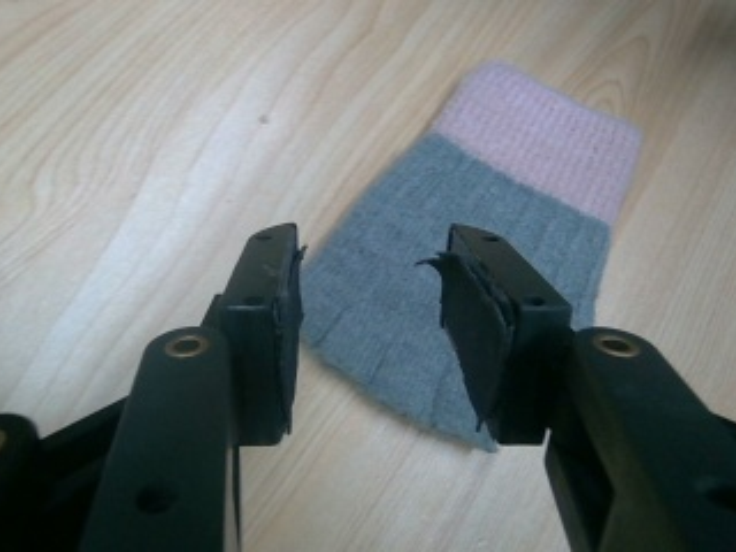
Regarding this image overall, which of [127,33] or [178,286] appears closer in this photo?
[178,286]

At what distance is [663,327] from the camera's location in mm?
211

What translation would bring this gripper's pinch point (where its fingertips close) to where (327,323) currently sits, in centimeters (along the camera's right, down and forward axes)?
(-1.8, 1.5, 6.8)

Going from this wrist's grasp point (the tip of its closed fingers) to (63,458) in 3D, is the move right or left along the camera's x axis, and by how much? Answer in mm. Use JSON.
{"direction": "left", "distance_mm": 44}

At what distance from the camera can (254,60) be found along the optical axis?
0.219 metres

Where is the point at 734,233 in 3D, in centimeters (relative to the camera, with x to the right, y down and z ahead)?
(16.5, -1.9, 23.3)

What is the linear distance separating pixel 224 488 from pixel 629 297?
0.667ft

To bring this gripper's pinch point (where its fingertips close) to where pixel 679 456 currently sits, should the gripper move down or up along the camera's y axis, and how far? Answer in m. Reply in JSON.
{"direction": "down", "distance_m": 0.018}

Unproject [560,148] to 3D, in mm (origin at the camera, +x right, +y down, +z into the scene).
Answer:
(79, -53, 212)

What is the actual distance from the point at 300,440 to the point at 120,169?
126 mm

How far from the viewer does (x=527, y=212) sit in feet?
0.668

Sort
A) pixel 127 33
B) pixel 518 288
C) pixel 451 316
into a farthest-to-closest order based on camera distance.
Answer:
pixel 127 33 → pixel 451 316 → pixel 518 288

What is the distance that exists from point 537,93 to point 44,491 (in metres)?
0.222

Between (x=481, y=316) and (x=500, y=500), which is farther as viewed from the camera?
(x=500, y=500)

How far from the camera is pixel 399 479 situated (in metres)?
0.173

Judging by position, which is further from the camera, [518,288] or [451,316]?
[451,316]

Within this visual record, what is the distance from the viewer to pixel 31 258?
17.5 centimetres

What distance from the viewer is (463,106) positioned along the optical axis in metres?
0.216

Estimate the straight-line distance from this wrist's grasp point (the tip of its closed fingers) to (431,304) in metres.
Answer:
0.077

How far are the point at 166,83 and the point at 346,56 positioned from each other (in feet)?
0.265

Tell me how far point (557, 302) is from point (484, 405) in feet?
0.074

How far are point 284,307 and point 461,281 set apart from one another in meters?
0.037

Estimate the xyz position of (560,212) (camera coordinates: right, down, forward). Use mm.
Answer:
(77, -25, 205)

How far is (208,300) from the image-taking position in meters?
0.181

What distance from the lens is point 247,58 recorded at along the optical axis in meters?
0.219

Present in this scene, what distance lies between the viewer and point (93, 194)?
18.7 cm

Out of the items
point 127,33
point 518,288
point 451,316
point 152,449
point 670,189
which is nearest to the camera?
point 152,449
